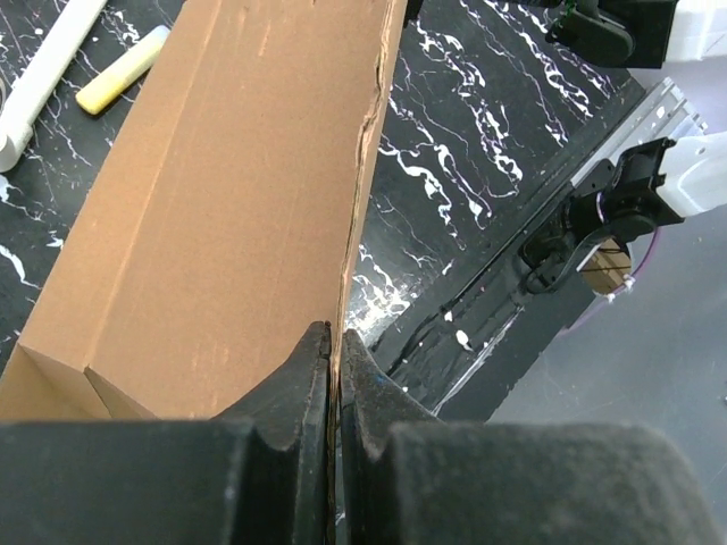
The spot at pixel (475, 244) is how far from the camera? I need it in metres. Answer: 0.587 metres.
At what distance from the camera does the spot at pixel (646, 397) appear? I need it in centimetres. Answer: 64.2 centimetres.
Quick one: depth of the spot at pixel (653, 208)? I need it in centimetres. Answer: 51.2 centimetres.
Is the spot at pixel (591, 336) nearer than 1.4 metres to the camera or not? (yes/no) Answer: Yes.
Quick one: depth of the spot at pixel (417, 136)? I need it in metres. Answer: 0.582 metres.
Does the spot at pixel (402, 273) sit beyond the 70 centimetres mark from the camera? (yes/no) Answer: No.
